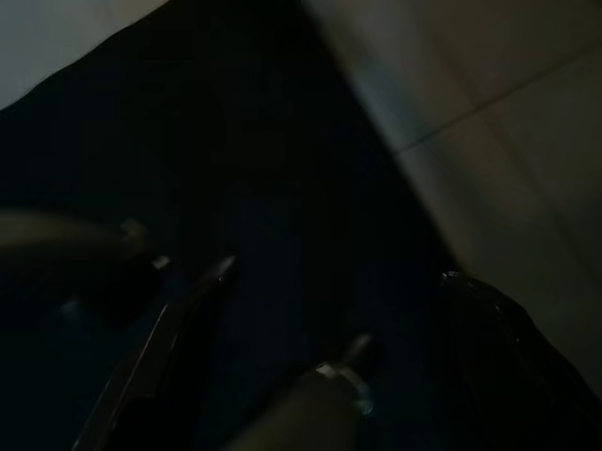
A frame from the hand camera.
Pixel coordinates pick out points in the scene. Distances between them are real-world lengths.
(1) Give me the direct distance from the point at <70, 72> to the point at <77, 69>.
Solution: 20 mm
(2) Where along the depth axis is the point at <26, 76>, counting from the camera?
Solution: 870 mm
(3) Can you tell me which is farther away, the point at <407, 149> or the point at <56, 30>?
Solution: The point at <56, 30>
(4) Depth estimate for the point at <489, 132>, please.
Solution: 659 mm
